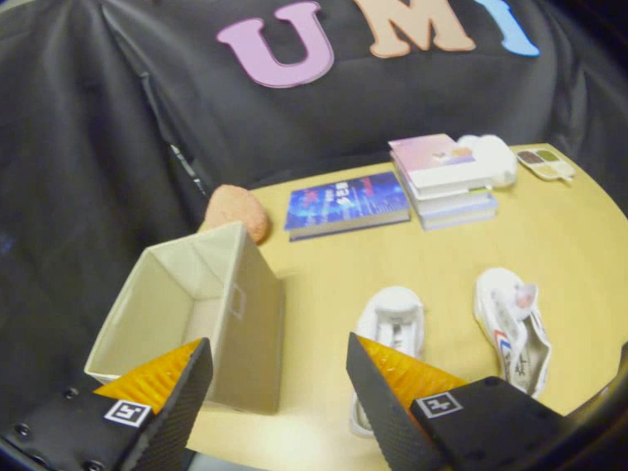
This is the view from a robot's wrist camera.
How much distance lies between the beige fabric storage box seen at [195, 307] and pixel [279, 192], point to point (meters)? The distance separating the beige fabric storage box seen at [195, 307] and pixel [279, 192] is roughly 0.476 m.
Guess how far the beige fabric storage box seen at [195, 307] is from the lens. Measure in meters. The distance from the camera to the beige fabric storage box seen at [195, 307] is 0.460 m.
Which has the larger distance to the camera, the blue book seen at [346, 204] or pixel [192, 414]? Looking at the blue book seen at [346, 204] and pixel [192, 414], the one further back is the blue book seen at [346, 204].
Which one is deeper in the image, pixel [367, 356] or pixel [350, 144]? Looking at pixel [350, 144] and pixel [367, 356], the one further back is pixel [350, 144].
